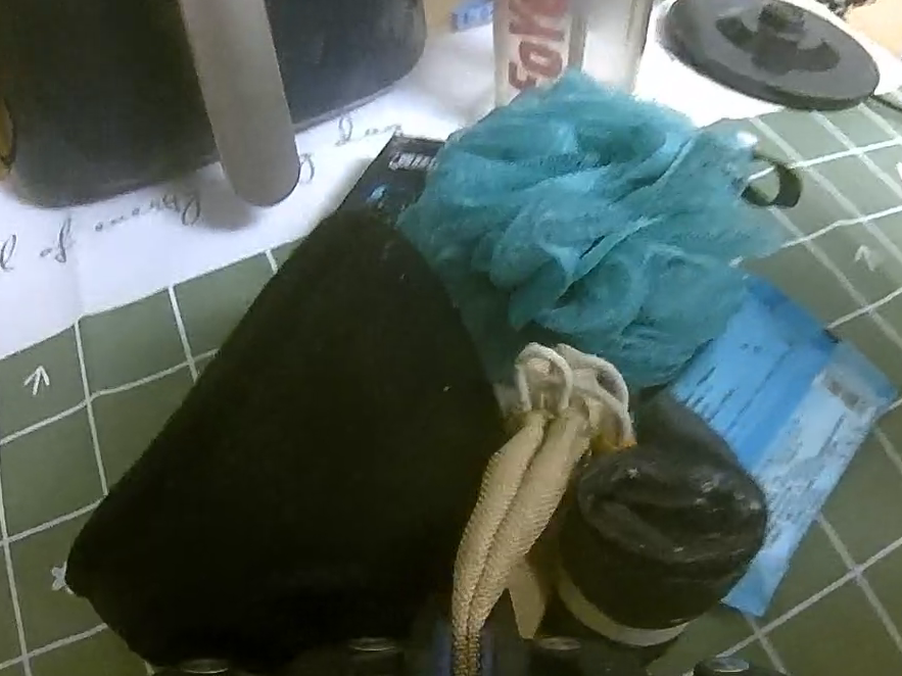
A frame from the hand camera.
[request] What distance separates the blue packet near (793, 416) from the camera?
A. 41.4 cm B. 25.5 cm
[reply] B
[request] How wide do my fingers need to spread to hold the black roll near (660, 549)?
A. 15.0 cm B. 5.6 cm C. 24.6 cm D. 9.2 cm
[reply] B
[request] At what distance from the camera does the tan drawstring pouch near (513, 488) appear?
A. 24.9 cm B. 15.1 cm
[reply] B
[request] camera to the black cloth near (312, 446) distance pls
A. 74.9 cm B. 15.6 cm C. 34.2 cm D. 164.0 cm
[reply] B
[request] Camera distance of the black roll near (660, 549)?
A. 4.1 cm B. 32.3 cm C. 16.2 cm D. 8.1 cm
[reply] C
